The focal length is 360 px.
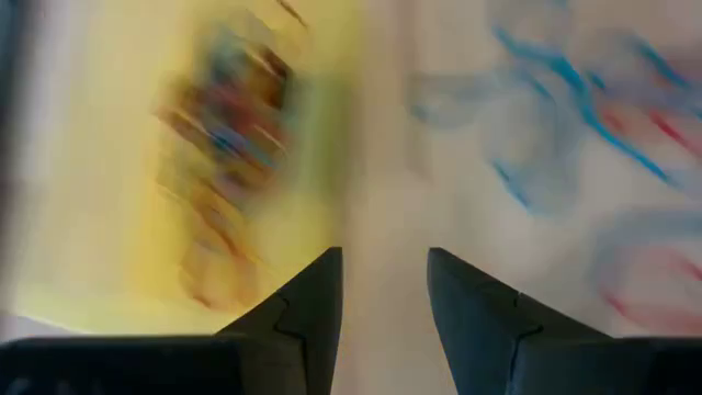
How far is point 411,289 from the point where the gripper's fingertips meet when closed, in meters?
0.106

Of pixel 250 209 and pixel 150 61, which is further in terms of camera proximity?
pixel 150 61

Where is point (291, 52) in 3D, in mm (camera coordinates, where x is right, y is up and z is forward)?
(-47, 110, 262)

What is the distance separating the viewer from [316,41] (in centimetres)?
25.6

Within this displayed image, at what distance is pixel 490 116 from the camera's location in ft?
0.693

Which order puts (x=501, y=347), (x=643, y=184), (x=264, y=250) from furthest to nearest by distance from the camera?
1. (x=264, y=250)
2. (x=643, y=184)
3. (x=501, y=347)

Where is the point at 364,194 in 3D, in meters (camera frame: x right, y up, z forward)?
(0.007, 0.004, 0.228)

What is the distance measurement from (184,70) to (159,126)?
0.170ft

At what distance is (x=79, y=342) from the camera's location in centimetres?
3.5

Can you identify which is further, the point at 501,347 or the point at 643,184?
the point at 643,184

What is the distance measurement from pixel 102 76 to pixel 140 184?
0.129 metres

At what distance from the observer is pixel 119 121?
12.31 inches

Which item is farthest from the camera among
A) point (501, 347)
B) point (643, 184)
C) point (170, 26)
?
point (170, 26)

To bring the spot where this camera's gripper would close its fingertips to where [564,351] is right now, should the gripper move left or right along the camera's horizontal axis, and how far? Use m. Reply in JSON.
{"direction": "right", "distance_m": 0.019}

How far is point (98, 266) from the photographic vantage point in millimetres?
288

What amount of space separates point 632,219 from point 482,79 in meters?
0.112

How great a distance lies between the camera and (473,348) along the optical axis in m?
0.076

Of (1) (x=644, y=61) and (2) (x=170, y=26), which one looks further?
(2) (x=170, y=26)

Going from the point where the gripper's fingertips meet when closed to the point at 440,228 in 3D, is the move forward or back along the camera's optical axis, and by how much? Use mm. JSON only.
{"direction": "forward", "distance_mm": 99}

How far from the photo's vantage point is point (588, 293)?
179 mm

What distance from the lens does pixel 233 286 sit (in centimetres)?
24.6

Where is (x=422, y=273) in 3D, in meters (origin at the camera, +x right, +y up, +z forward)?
(0.040, -0.043, 0.207)

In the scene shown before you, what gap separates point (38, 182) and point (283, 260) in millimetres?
278

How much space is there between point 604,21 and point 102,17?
0.429 m

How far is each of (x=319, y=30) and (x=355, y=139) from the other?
90 millimetres

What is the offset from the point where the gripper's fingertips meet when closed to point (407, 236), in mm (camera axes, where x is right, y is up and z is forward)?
(22, -2, 105)

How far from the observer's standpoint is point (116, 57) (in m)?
0.331
